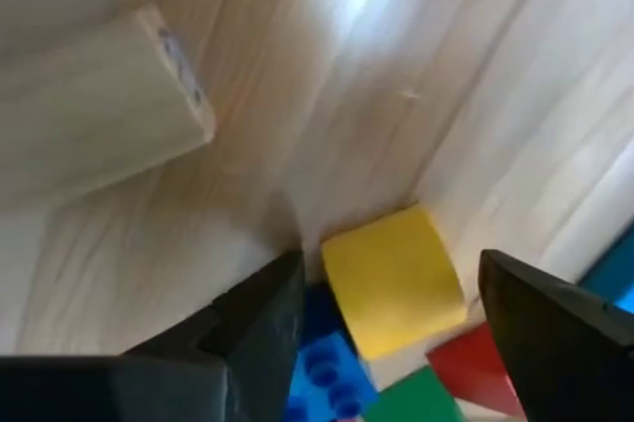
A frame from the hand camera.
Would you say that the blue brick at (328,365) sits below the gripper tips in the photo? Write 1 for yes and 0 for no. 1.
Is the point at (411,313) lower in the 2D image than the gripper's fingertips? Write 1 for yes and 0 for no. 1.
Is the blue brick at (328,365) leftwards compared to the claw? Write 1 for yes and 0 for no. 1
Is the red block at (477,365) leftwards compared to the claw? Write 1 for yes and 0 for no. 0
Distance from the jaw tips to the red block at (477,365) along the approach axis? Roughly 12 millimetres ahead of the tips.
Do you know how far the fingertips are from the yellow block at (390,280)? 9 millimetres away.
